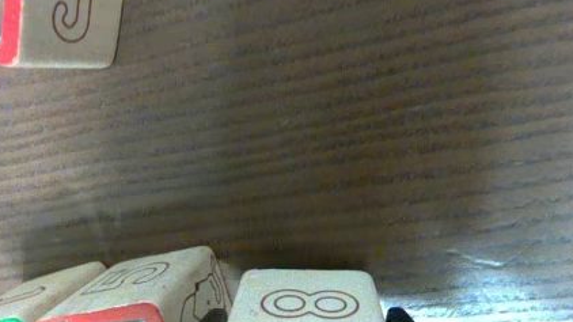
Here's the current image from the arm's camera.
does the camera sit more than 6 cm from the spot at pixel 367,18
Yep.
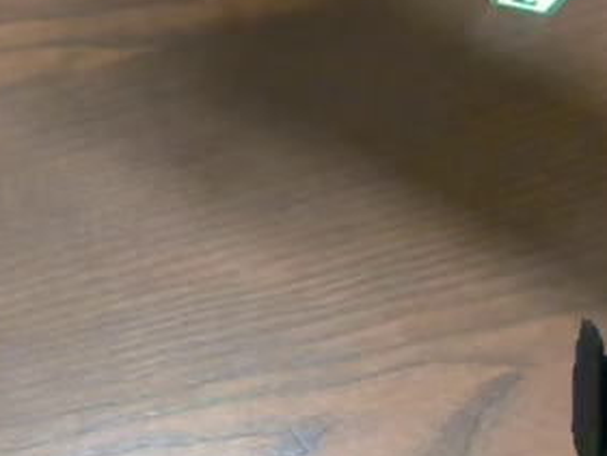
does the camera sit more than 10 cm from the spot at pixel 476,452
Yep.
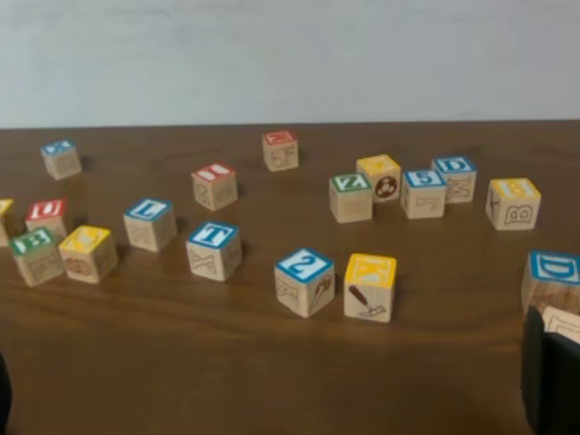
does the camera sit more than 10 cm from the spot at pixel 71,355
Yep.
